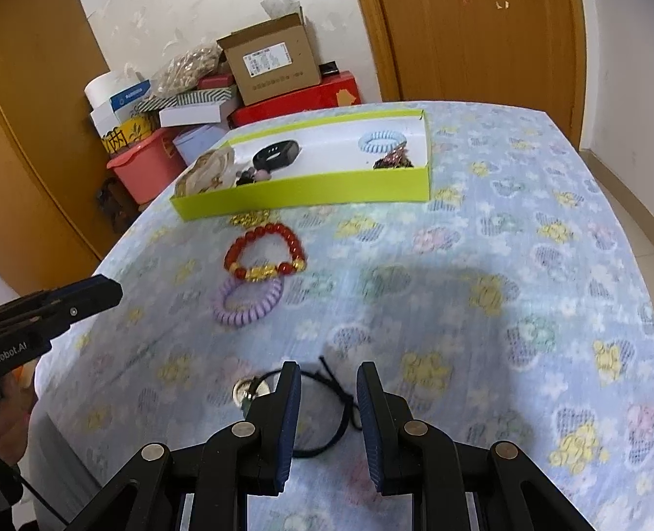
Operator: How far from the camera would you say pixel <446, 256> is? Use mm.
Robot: Looks like 191 mm.
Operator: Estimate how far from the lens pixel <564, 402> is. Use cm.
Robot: Depth: 10.5 cm.
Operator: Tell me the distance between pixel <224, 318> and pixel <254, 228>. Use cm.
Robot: 10.4 cm or so.
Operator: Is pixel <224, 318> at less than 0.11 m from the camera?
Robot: no
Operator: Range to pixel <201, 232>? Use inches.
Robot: I'd estimate 11.7 in.
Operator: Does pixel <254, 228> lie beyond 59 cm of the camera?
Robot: no
